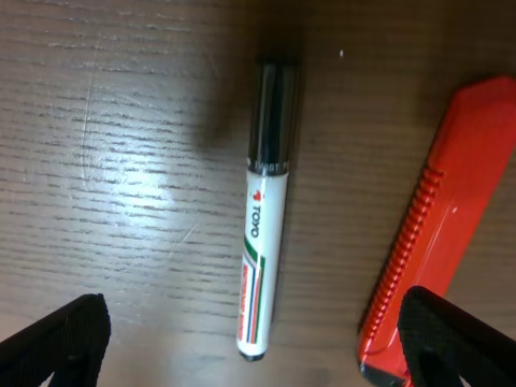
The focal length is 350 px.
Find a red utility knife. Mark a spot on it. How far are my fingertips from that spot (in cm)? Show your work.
Where the fingertips would meet: pixel (247, 320), depth ≈ 9.5 cm
Red utility knife: pixel (491, 106), depth ≈ 11.2 cm
Ahead = object depth - fingertip depth = 11.2 - 9.5 = 1.7 cm
Right of the fingertips ≈ 7.9 cm
Down from the fingertips ≈ -6.2 cm
Total distance = sqrt(ahead^2 + right^2 + down^2) = sqrt(1.7^2 + 7.9^2 + (-6.2)^2) = 10.2 cm
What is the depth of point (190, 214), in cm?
14.5
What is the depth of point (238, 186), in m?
0.138
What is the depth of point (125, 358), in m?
0.191
